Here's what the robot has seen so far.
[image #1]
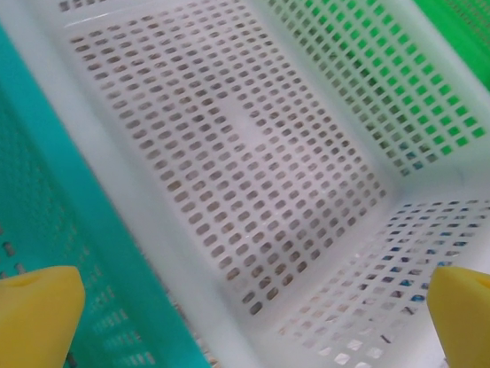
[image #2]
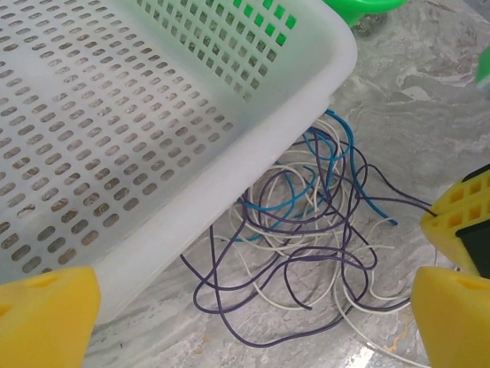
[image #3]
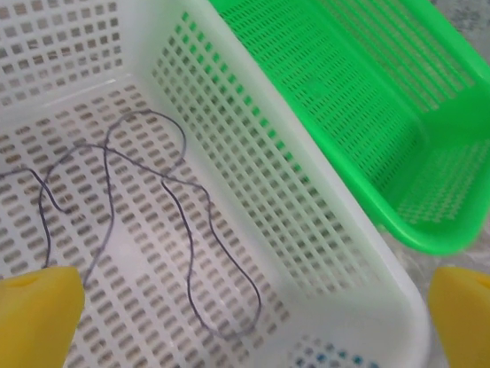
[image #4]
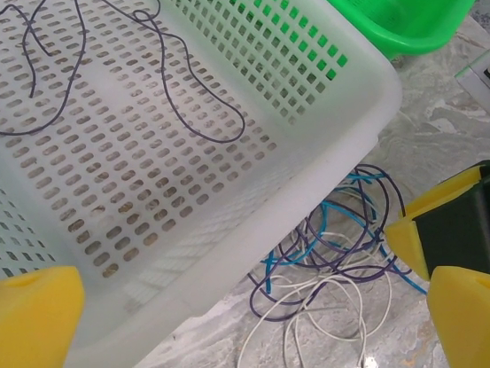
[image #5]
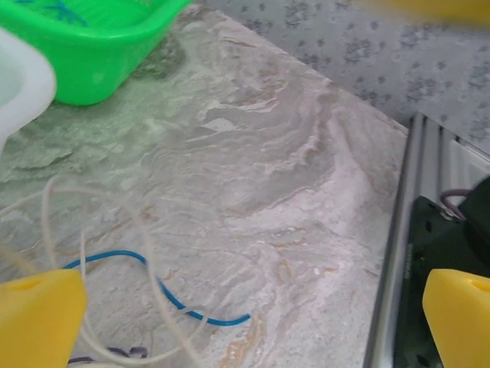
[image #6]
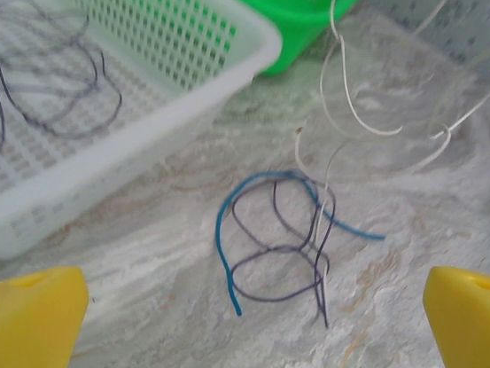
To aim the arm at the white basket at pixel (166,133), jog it 4.6 cm left and 0.4 cm up.
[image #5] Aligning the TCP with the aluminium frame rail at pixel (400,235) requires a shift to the right.
